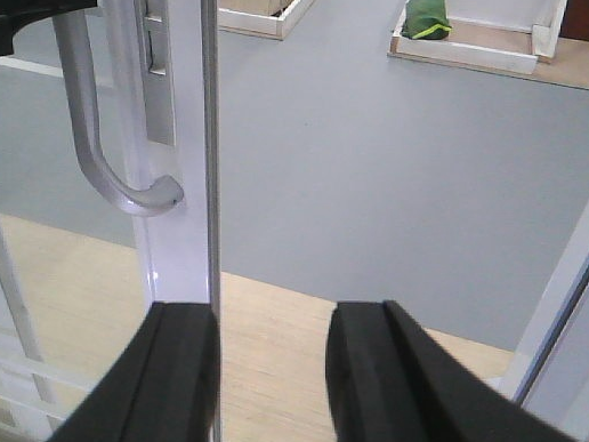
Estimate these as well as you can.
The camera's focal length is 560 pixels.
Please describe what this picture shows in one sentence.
Two dark gripper fingers appear in front of pale metallic uprights, one bearing a curved grey bar, with a grey surface and a green item in a pale frame visible beyond.
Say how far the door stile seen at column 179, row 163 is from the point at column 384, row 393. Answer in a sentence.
Between the door stile seen at column 179, row 163 and the point at column 384, row 393, the distance is 1.3ft.
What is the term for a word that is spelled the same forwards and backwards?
Such a word is called a palindrome.
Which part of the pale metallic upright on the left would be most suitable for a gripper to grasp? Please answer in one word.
Handle
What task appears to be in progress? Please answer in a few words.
Possibly opening or closing a door
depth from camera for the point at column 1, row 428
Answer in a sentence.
In camera coordinates, the point at column 1, row 428 has a depth of 3.4ft.
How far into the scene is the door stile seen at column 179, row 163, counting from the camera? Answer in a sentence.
From the lens, the door stile seen at column 179, row 163 is about 1.6ft away.
